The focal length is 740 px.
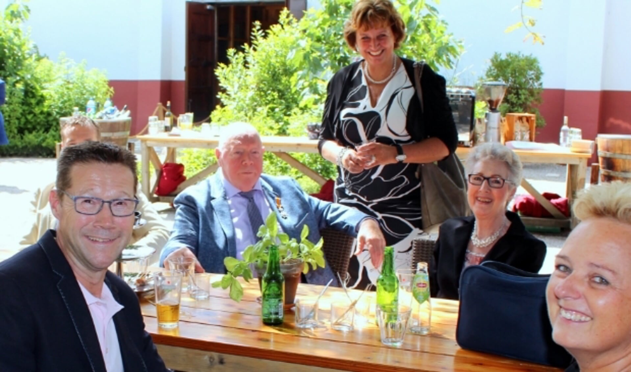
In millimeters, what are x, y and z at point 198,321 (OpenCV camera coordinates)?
(-391, 452, 2488)

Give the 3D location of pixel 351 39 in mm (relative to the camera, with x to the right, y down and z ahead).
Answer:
(177, -729, 3701)

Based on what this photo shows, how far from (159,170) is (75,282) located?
263 inches

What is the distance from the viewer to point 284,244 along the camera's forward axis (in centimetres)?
251

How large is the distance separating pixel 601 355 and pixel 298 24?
341 inches

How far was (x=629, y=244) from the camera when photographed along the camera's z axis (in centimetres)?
151

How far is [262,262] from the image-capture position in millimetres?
2498

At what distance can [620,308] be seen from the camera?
1473mm

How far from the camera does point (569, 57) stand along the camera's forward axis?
11.6m

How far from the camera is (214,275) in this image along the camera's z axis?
2975mm

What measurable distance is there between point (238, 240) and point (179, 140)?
4.38 m

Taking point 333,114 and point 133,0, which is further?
point 133,0

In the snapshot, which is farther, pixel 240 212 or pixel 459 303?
pixel 240 212

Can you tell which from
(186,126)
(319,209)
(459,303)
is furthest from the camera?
(186,126)

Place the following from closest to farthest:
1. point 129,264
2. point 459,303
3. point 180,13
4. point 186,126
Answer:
point 459,303 < point 129,264 < point 186,126 < point 180,13

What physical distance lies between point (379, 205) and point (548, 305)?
1949 millimetres

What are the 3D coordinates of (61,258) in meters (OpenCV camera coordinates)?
(-0.65, 0.19, 1.91)

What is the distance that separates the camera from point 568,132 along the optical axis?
7.01 m

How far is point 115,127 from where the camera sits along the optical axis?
791cm

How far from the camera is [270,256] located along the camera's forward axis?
8.13 feet

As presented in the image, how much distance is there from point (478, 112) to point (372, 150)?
4.72 meters

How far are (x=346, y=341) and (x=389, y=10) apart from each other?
5.83ft
